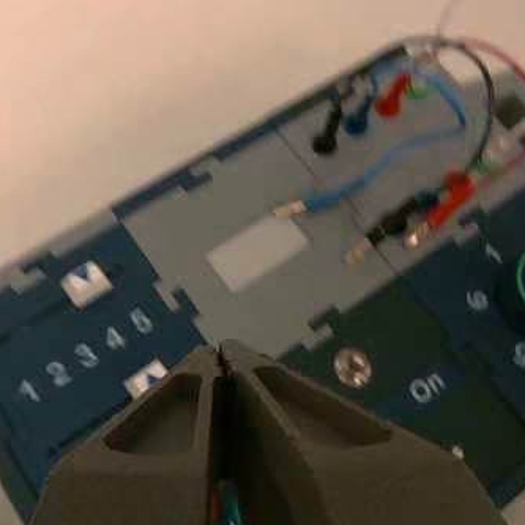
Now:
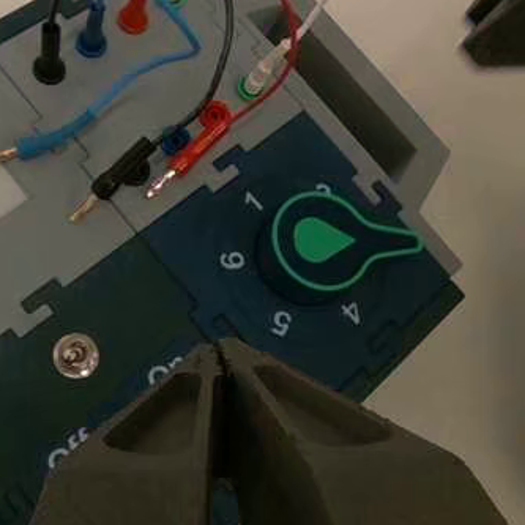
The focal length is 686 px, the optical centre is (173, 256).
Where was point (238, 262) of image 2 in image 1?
[482, 301]
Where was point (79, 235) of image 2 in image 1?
[350, 274]
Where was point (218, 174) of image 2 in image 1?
[462, 230]
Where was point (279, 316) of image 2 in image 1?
[520, 348]
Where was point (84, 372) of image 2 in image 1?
[359, 380]
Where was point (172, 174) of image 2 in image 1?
[425, 228]
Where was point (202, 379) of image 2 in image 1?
on the gripper
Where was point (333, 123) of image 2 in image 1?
out of view
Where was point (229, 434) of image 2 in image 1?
on the gripper
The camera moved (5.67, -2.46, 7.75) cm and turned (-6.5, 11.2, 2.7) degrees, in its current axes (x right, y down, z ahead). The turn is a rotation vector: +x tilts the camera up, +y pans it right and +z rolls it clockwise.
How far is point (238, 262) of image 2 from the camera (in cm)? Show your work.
In image 1: (482, 301)
Lens distortion: small
With the camera's turn undone = (482, 301) rotated by (6.5, -11.2, -2.7) degrees = (332, 212)
Shift in x = 332 - 238 = 94 px
Pixels from centre = 332 - 173 = 159 px
Depth = (focal length * move right - pixels from centre * move ahead) / shift = (686 * 5.67 - 159 * 7.75) / 94 = (3889.62 - 1232.25) / 94 = 2657.37 / 94 = 28.3 cm
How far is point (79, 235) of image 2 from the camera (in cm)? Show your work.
In image 1: (350, 274)
Lens distortion: small
With the camera's turn undone = (350, 274) rotated by (6.5, -11.2, -2.7) degrees = (211, 191)
Shift in x = 211 - 79 = 132 px
Pixels from centre = 211 - 173 = 38 px
Depth = (focal length * move right - pixels from centre * move ahead) / shift = (686 * 5.67 - 38 * 7.75) / 132 = (3889.62 - 294.5) / 132 = 3595.12 / 132 = 27.2 cm
